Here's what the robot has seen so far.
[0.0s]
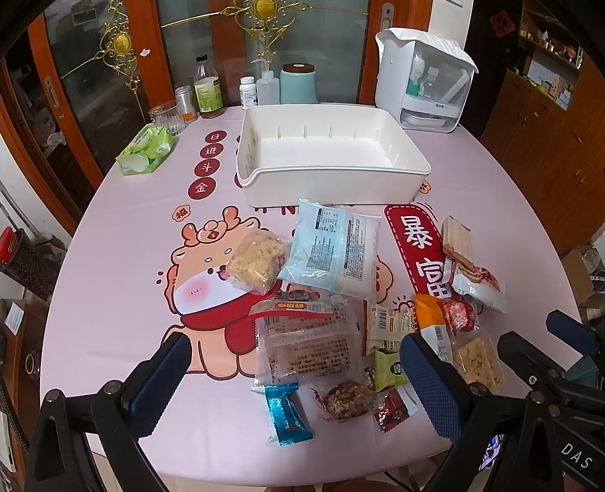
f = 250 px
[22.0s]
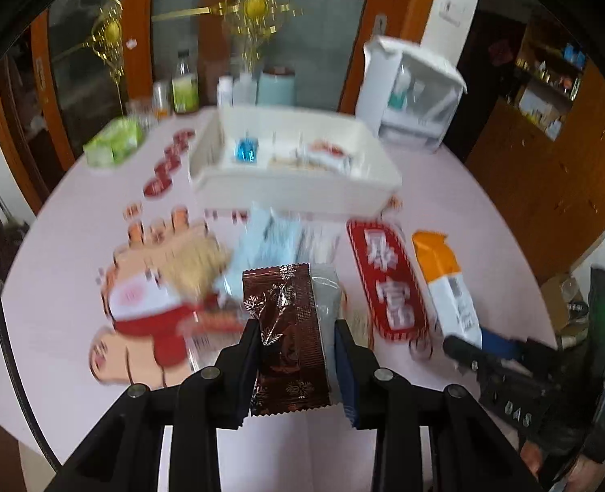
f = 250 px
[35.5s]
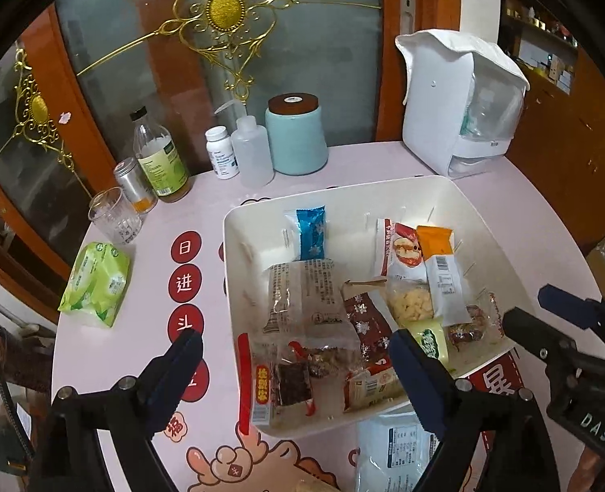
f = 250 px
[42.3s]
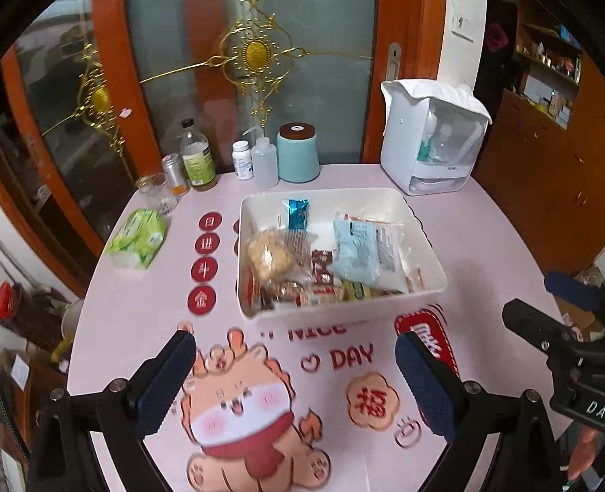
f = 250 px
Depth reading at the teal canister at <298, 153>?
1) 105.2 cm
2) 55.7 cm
2
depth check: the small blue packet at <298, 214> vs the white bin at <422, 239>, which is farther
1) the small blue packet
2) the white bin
1
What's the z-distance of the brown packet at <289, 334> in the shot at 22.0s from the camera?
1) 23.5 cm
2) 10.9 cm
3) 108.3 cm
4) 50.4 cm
2
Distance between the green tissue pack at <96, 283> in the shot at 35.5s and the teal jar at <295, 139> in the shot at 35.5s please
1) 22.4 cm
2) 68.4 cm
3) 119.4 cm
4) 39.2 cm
4
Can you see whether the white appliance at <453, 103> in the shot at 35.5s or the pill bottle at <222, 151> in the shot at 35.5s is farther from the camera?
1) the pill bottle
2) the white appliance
1
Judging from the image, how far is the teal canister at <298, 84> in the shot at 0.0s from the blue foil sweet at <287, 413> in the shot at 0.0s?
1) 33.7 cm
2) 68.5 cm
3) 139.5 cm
2
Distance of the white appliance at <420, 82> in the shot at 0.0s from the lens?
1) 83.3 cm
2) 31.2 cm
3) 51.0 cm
3
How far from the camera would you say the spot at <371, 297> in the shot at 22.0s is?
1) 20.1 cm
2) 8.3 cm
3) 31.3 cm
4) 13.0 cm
3
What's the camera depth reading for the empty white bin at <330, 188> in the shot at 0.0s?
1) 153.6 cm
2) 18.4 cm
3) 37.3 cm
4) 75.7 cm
3
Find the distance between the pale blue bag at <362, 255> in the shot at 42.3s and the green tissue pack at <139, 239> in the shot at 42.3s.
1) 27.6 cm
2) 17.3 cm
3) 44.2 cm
3
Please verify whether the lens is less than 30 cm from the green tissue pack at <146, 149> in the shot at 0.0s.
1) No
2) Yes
1
